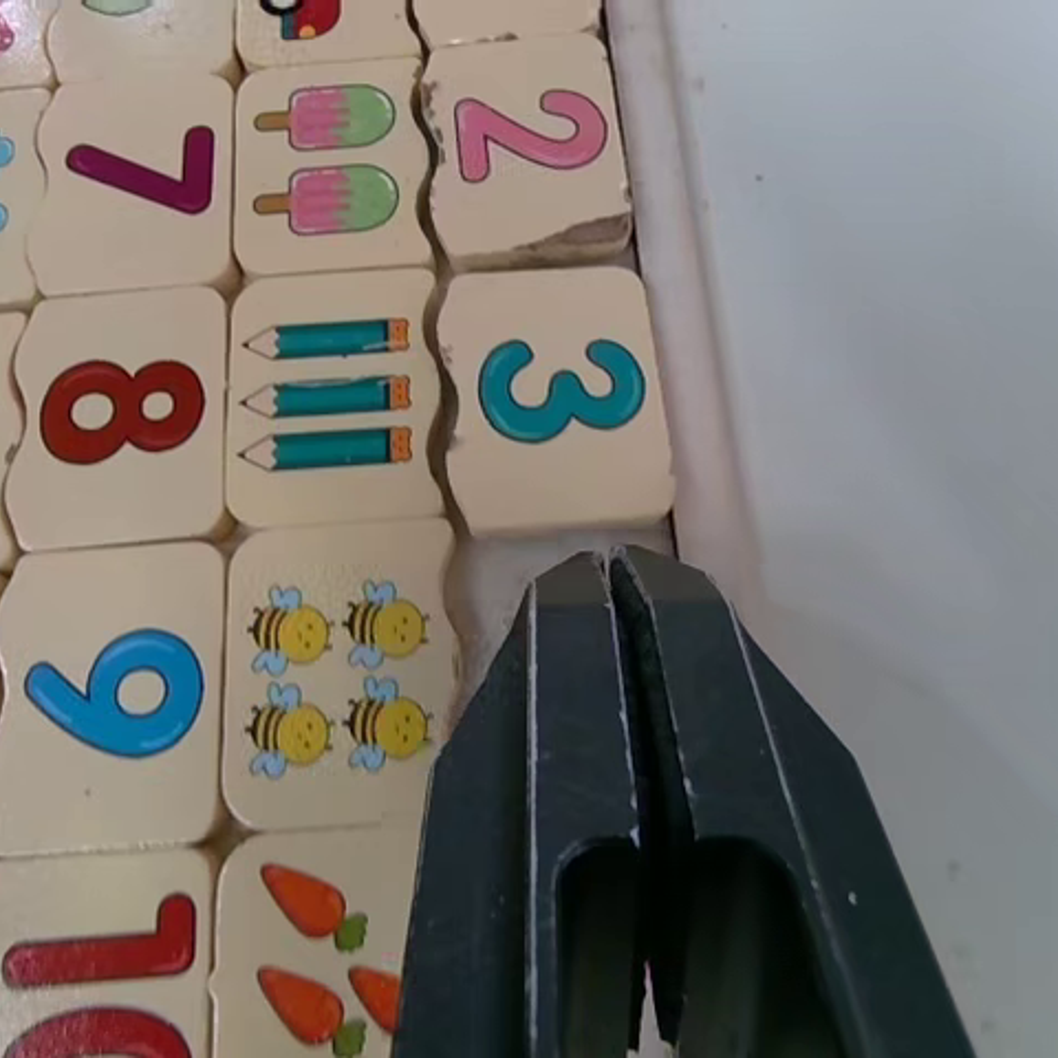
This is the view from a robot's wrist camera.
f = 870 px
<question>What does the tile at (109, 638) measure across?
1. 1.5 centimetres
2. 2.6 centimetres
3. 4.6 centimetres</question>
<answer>2. 2.6 centimetres</answer>
